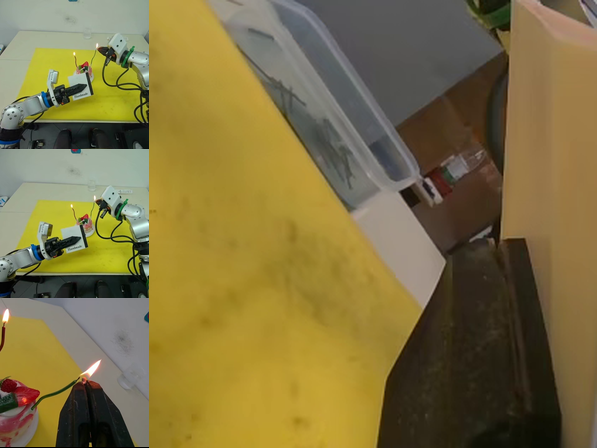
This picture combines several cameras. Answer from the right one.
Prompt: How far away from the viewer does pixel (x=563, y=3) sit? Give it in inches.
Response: Estimated at 8.9 in.

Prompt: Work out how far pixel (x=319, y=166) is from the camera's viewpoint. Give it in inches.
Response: Around 18.8 in.

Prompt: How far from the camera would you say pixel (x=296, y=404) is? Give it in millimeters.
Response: That's 275 mm.

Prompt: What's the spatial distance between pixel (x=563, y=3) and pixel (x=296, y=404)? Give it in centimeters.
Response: ~21.8 cm

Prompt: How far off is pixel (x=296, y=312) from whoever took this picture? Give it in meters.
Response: The camera is 0.320 m from pixel (x=296, y=312).

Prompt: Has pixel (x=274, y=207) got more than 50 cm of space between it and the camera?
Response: no

